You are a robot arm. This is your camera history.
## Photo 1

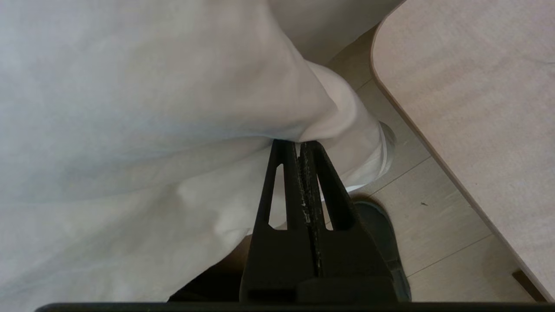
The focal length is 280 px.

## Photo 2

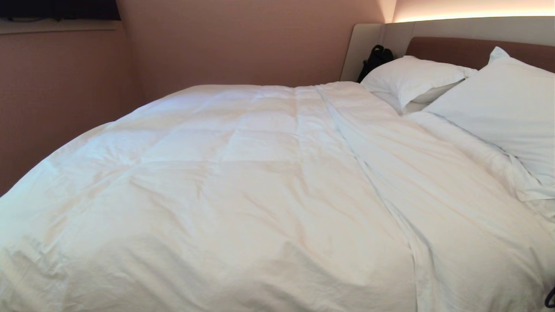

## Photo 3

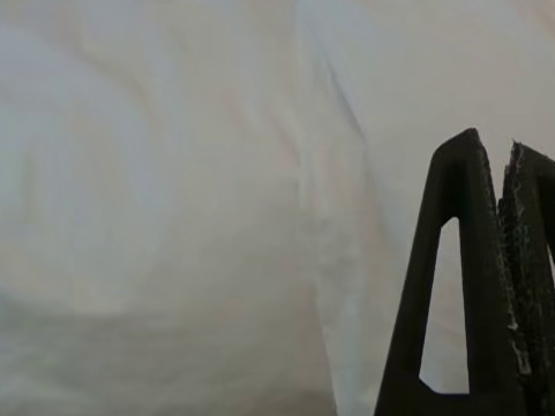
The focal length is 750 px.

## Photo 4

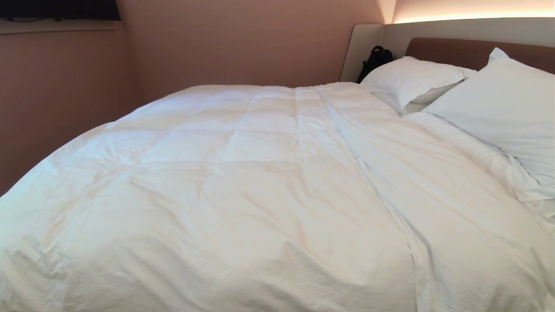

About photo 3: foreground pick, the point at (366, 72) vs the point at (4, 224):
point at (366, 72)
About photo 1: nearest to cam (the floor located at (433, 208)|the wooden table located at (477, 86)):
wooden table
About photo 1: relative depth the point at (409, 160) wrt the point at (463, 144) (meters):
0.493
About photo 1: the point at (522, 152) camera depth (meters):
0.123
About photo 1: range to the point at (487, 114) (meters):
0.123
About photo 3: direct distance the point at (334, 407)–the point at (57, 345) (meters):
0.170
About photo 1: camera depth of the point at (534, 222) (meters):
0.127
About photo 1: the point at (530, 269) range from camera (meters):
0.131
